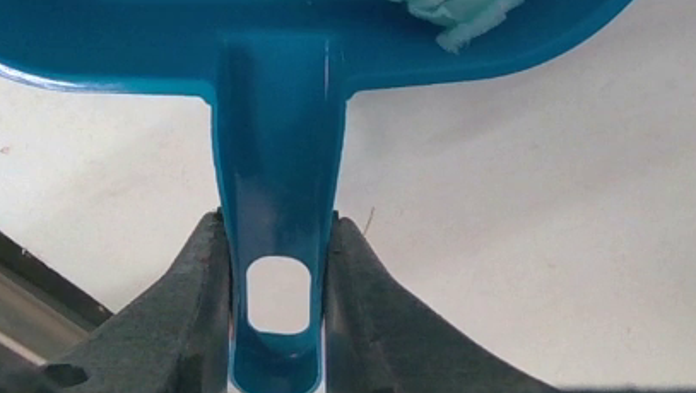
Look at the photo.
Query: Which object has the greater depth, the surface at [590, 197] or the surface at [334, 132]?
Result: The surface at [590, 197] sits farther back.
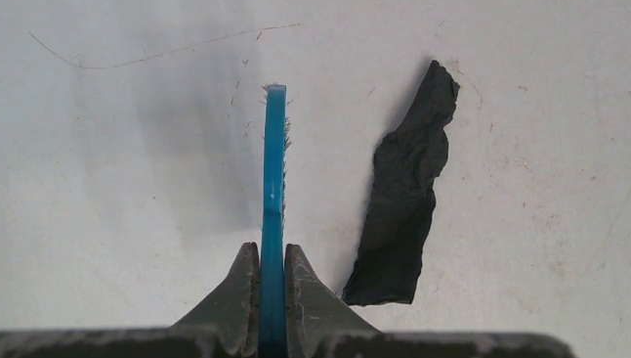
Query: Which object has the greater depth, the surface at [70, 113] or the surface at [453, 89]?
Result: The surface at [453, 89] sits farther back.
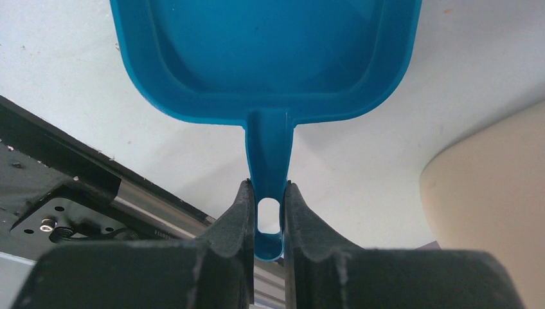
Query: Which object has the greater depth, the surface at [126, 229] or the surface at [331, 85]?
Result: The surface at [126, 229] sits farther back.
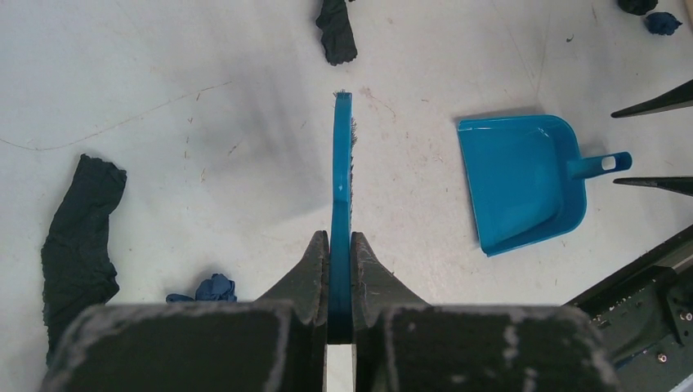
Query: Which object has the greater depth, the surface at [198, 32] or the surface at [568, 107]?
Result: The surface at [568, 107] sits farther back.
